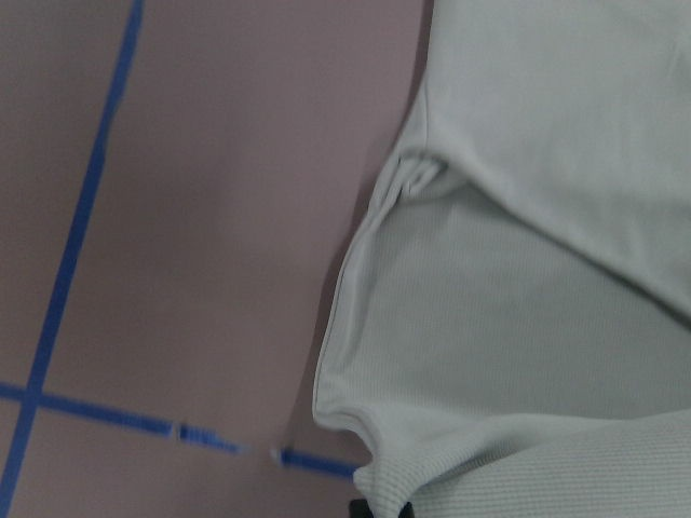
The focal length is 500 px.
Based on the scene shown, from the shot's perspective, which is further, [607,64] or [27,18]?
[607,64]

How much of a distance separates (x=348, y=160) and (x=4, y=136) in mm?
229

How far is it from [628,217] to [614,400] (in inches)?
5.27

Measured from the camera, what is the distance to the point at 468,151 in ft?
1.175

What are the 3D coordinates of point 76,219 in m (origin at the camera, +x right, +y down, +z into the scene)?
(-0.179, -0.028, 0.333)

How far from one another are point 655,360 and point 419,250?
19.2cm

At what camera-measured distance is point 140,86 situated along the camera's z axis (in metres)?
0.341

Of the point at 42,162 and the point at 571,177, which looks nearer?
the point at 42,162

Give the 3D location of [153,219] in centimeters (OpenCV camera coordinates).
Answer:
(-12.9, -2.9, 33.8)

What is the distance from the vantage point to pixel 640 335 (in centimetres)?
36.5

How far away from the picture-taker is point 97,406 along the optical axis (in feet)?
1.078

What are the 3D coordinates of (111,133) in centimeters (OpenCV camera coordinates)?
(-15.8, -8.7, 33.8)

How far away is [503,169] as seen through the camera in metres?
0.360

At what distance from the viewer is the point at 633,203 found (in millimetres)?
369

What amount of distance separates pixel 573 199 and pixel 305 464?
267mm

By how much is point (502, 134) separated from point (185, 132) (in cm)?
22.3

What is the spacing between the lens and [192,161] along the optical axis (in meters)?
0.343

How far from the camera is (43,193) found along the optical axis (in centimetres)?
33.2

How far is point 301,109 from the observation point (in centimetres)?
35.1

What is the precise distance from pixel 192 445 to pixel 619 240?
333mm
